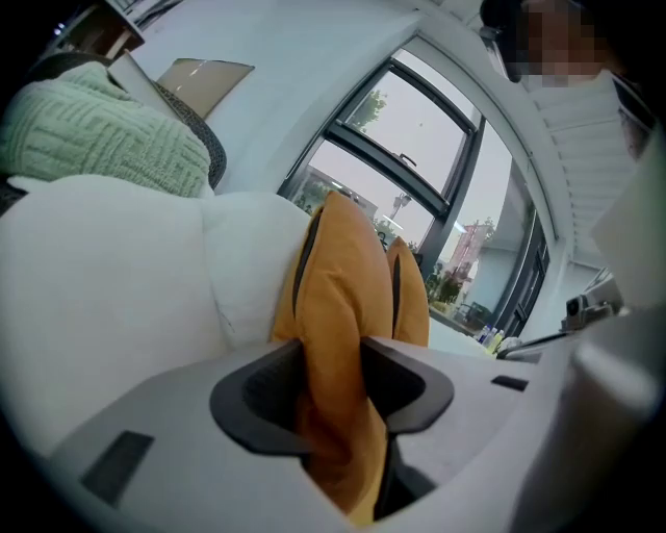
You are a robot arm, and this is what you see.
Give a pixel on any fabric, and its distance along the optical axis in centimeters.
(339, 280), 9.2 cm
